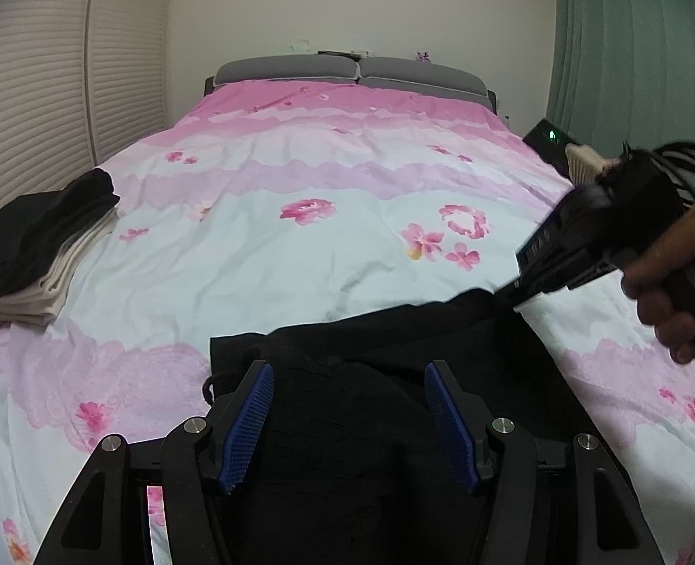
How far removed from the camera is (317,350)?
223 mm

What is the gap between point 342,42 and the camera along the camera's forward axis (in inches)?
64.93

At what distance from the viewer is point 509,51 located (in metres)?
1.60

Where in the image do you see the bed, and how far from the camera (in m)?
(302, 227), 0.335 m

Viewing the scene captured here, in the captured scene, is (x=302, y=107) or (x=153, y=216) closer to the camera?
(x=153, y=216)

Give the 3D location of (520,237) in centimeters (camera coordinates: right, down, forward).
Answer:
(22.6, -6.0, 35.3)

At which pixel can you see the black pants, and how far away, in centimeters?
[363, 428], 16.7 centimeters

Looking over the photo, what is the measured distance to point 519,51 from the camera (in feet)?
5.19

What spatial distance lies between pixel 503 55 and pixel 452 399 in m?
2.61

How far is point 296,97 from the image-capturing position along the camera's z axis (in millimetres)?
1213

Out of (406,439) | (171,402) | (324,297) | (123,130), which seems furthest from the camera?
(123,130)

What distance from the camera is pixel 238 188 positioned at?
0.45 meters

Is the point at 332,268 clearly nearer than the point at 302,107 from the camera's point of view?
Yes

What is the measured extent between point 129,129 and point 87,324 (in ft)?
6.09

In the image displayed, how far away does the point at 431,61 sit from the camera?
1.73 m

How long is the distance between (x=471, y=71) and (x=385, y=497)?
2.50 meters

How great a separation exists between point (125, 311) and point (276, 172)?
1.105ft

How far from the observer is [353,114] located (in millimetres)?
1046

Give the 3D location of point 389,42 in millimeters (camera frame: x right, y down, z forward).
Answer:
(289, -1677, 1658)
